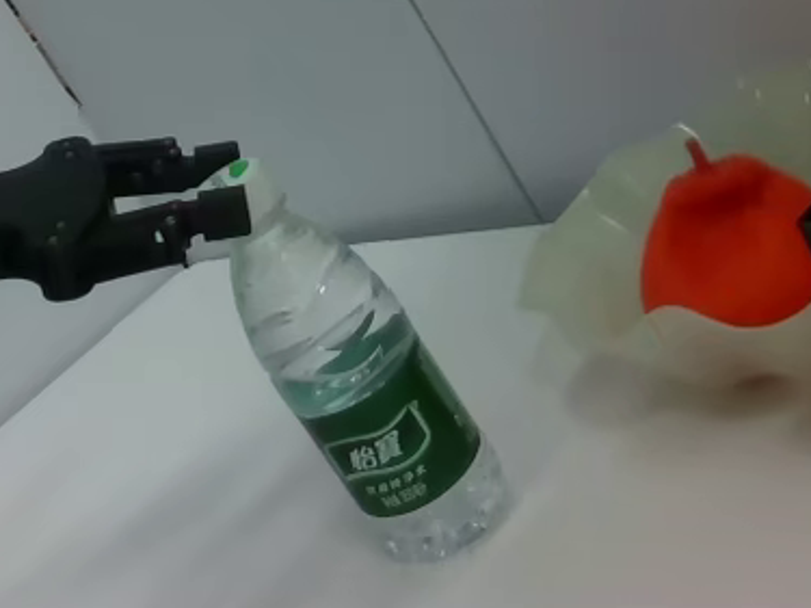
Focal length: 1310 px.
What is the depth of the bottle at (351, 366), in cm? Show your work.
Actual span ~ 18.2 cm
Endpoints: (226, 168), (463, 543)
Span in the image = sqrt((463 - 226)**2 + (543 - 168)**2) = 444 px
Distance from the camera = focal length * actual span / span in the image = 1310 * 18.2 / 444 = 53.7 cm
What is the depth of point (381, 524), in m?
0.54
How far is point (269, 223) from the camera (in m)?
0.52
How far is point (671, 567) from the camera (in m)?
0.46
